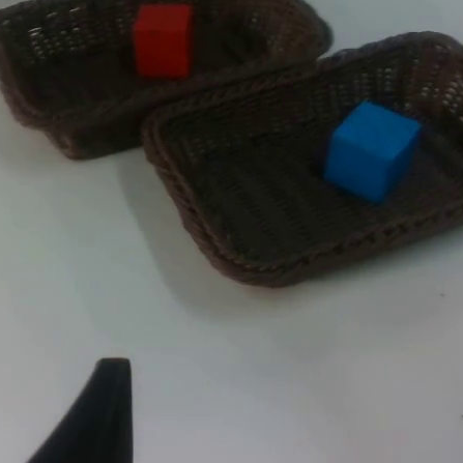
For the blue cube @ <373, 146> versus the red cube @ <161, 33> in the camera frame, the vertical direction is down.
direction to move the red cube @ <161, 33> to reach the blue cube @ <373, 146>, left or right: right
